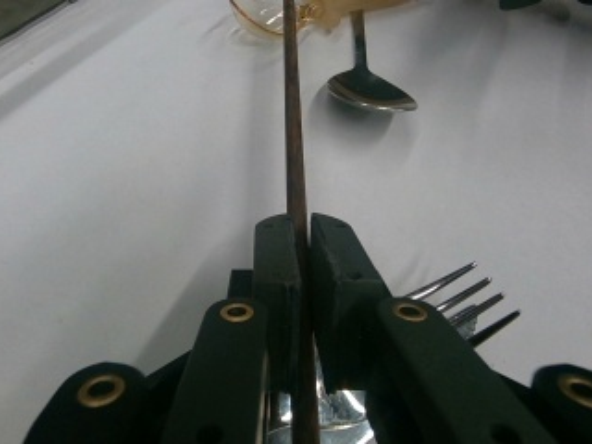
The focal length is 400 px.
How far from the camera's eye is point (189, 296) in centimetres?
11.6

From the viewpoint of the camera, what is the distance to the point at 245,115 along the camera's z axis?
0.16 meters

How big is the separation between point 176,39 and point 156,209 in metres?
0.09

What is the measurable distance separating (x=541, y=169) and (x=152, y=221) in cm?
16.2

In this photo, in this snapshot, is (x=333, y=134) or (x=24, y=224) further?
(x=333, y=134)

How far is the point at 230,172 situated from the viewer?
0.469 ft

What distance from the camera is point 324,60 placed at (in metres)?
0.19

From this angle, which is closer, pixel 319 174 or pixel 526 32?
pixel 319 174

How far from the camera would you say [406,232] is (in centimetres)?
14.7

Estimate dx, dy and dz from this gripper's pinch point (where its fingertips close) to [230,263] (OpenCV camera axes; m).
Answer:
(-0.021, 0.006, 0.011)

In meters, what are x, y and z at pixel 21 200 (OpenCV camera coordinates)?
(-0.087, -0.007, 0.119)

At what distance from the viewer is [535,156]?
0.18 m

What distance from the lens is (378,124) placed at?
6.83 inches

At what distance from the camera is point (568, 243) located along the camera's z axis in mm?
161

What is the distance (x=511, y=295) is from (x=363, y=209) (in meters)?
0.06

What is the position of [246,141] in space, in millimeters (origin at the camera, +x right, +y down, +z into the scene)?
(-19, -31, 153)

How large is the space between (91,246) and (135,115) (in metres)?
0.06

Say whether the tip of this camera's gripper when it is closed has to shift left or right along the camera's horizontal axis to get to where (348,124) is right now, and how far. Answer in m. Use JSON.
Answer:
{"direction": "right", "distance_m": 0.021}

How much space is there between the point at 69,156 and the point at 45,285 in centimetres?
4.7

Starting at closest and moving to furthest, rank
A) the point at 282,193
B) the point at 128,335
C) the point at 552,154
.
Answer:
the point at 128,335 < the point at 282,193 < the point at 552,154

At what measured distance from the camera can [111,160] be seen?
13.5 cm

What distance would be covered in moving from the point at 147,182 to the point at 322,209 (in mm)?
62

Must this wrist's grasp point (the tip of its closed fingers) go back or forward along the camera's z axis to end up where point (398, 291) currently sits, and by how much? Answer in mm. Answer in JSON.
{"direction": "forward", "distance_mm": 20}

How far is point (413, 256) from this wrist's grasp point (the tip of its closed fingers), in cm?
4.9

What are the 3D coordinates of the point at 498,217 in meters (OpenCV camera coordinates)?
(0.077, -0.002, 0.161)

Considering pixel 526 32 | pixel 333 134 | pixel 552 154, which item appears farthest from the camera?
pixel 526 32

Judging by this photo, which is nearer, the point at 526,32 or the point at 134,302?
the point at 134,302
